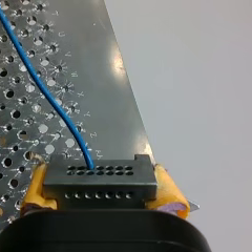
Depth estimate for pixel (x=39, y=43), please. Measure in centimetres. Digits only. 29.6
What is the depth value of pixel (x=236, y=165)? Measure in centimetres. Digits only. 33.7
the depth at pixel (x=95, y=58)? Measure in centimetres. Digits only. 30.2
